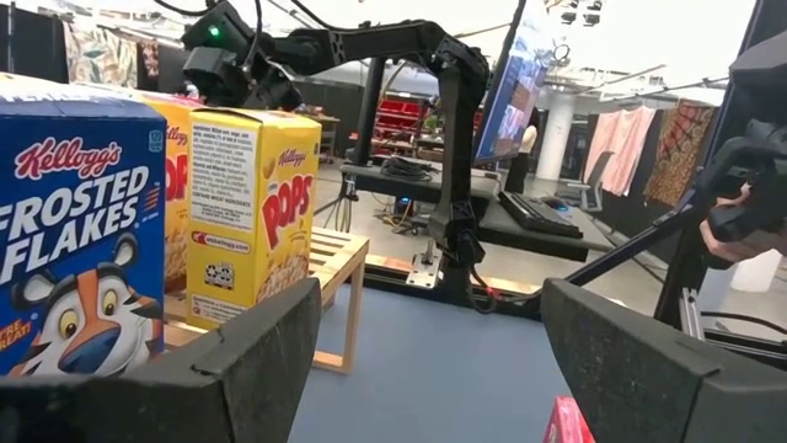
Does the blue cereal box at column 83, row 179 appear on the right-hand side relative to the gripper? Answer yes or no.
No
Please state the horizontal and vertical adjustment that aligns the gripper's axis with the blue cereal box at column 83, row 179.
Left by 102 millimetres / up by 29 millimetres
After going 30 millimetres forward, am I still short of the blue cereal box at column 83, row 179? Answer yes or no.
No
